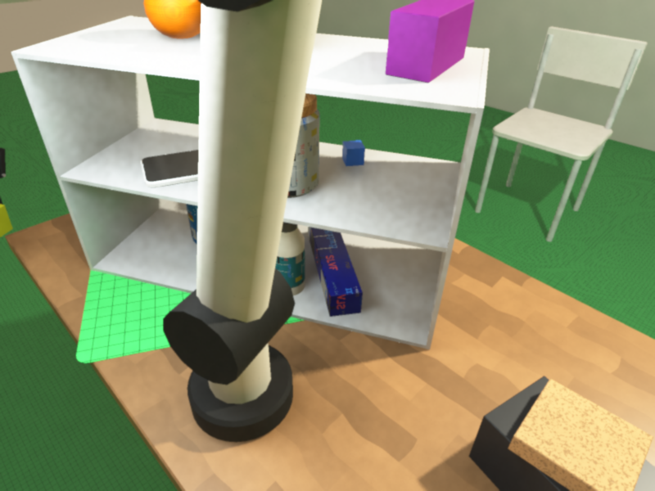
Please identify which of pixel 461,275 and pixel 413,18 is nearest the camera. pixel 413,18
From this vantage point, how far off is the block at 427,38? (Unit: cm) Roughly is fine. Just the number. 44
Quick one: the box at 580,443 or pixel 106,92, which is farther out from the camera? pixel 106,92
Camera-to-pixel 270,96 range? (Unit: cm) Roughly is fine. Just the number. 27
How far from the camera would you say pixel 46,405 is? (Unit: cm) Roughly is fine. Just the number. 150
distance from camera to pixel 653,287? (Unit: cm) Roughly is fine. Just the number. 202
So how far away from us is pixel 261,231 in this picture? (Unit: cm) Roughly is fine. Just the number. 34
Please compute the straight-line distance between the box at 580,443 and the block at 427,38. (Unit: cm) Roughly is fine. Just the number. 38
